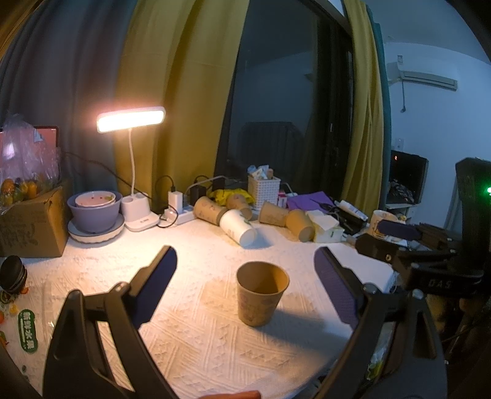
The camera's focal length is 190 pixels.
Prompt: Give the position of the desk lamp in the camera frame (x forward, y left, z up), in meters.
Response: (0.467, 0.305, -0.019)

